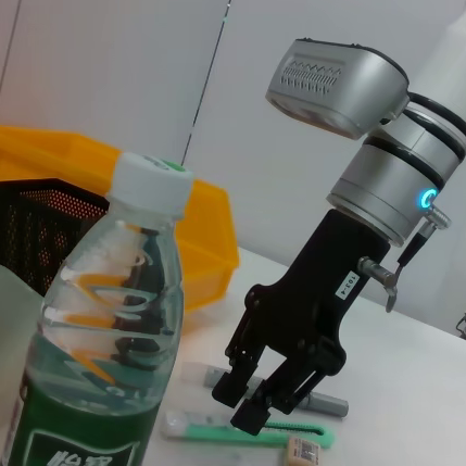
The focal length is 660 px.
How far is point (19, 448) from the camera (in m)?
0.266
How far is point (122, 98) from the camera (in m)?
0.771
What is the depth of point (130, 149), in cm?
83.0
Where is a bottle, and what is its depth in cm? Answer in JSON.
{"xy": [104, 341], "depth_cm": 25.1}
